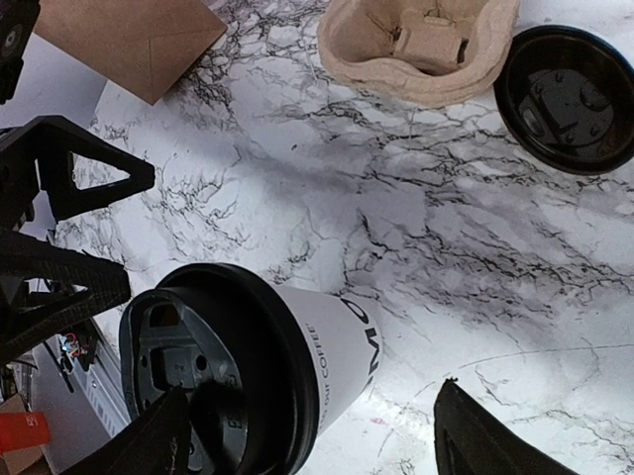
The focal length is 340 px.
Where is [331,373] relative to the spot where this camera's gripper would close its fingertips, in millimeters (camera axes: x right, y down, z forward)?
(6, -6, 12)

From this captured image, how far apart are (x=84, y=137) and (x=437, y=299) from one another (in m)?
0.221

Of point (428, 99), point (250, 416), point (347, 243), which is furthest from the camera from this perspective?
point (347, 243)

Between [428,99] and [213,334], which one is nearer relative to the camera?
[213,334]

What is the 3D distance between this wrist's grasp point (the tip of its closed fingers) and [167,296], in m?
0.055

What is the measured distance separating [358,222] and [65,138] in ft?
0.604

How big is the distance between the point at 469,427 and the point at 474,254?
0.116 metres

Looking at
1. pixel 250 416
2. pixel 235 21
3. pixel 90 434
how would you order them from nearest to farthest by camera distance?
pixel 250 416 < pixel 235 21 < pixel 90 434

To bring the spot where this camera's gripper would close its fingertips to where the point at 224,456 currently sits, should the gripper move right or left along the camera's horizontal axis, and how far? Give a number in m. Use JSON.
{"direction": "left", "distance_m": 0.026}

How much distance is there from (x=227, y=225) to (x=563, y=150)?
235 millimetres

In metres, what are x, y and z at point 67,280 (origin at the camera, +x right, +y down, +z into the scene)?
(-0.085, 0.016, 0.099)

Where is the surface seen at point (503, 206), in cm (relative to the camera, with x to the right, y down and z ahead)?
(10.4, -1.5, 16.3)

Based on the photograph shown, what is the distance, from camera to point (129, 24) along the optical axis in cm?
24.6

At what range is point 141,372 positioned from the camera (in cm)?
10.6

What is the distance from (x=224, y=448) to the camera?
83 millimetres

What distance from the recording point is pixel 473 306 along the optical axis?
164mm

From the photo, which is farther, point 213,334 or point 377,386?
point 377,386

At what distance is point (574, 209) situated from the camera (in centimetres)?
14.1

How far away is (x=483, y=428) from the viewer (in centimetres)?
6.4

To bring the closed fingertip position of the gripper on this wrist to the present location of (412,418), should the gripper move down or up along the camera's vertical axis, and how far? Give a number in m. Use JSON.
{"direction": "down", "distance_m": 0.053}

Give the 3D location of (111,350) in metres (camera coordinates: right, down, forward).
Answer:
(-0.235, 0.138, 0.346)

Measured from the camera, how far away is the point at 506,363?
0.150 m

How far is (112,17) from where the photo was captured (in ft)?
0.760

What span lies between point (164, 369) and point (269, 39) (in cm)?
27.9

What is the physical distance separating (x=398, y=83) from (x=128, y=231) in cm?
32.2

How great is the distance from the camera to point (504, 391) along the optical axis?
14.7 cm

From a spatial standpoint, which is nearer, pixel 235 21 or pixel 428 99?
pixel 428 99
